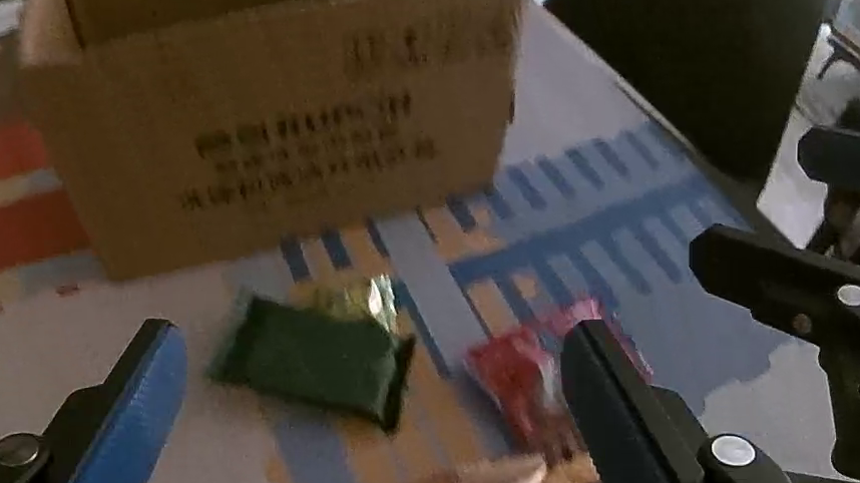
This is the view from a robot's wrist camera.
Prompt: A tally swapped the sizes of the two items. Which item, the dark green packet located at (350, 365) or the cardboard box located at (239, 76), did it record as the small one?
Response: the cardboard box

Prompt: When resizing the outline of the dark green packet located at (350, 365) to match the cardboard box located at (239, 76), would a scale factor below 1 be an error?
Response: yes

